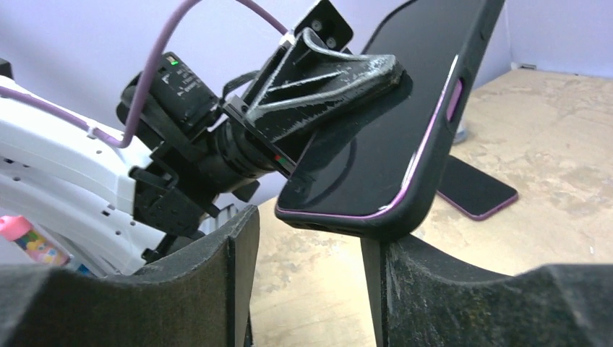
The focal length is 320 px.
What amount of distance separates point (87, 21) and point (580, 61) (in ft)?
2.866

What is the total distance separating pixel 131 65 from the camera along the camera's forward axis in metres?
0.531

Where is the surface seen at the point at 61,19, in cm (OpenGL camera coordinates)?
(-39.1, 24.8, -48.4)

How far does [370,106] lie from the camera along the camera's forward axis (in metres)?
0.135

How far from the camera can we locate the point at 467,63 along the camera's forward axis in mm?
109

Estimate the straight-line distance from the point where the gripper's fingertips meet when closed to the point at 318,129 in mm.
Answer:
41

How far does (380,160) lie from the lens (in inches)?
4.21

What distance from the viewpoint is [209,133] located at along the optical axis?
254mm

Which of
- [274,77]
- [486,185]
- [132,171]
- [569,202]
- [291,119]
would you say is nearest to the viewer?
[291,119]

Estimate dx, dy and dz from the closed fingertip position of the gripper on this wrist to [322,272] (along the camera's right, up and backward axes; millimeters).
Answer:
(15, -117, -291)

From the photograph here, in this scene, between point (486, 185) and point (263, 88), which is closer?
point (263, 88)

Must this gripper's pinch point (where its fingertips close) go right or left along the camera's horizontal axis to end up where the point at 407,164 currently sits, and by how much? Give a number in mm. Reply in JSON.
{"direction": "right", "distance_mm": 31}

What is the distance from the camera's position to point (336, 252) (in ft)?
1.510

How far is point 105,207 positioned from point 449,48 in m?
0.369

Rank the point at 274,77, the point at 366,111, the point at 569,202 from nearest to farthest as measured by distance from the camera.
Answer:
the point at 366,111
the point at 274,77
the point at 569,202

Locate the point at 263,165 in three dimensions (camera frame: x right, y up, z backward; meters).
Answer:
(-0.036, 0.010, -0.233)

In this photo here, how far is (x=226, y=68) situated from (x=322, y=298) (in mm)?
429

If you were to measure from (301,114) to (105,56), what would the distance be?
0.523 metres

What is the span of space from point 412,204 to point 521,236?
34.9cm

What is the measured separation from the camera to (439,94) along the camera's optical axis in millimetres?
105

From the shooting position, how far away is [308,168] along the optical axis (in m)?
0.140

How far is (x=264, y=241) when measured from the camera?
556 millimetres

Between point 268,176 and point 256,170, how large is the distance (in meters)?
0.437

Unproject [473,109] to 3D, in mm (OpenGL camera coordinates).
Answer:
(323, 139, -625)

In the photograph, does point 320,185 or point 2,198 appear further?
point 2,198

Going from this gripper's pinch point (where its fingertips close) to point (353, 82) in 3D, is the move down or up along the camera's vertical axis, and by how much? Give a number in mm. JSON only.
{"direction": "up", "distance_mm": 58}

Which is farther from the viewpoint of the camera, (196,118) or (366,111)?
(196,118)
